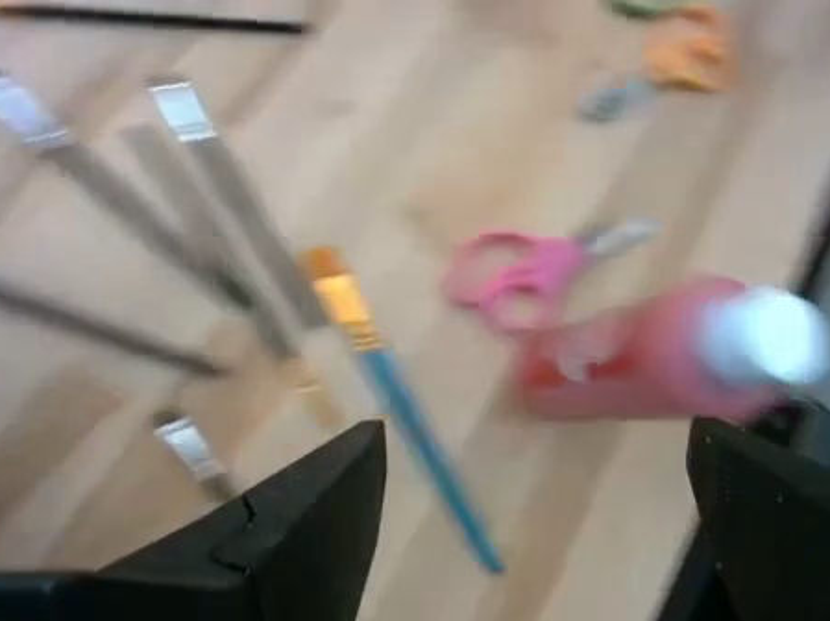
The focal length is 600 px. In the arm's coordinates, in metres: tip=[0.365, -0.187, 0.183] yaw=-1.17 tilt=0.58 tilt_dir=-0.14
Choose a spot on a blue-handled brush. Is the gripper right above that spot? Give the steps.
Blue-handled brush: pixel (416, 435)
Where the gripper would land: (378, 431)
Error right in the image ≈ 0.018 m
Error up in the image ≈ -0.001 m
Image right, in the arm's axes = (cos(yaw), sin(yaw)) = (cos(-1.17), sin(-1.17)) = (0.390, -0.921)
Image up, in the arm's axes = (-sin(yaw), cos(yaw)) = (0.921, 0.390)
Move = error right × image right + error up × image up = 0.018 × (0.390, -0.921) + (-0.001) × (0.921, 0.390) = (0.006, -0.017) m
Target = tip + move = (0.365, -0.187) + (0.006, -0.017) = (0.371, -0.204) m
Distance to move = √(0.006² + (-0.017)²) = 0.018 m
Lined up (within 0.02 m)? 0.018 < 0.02, so yes
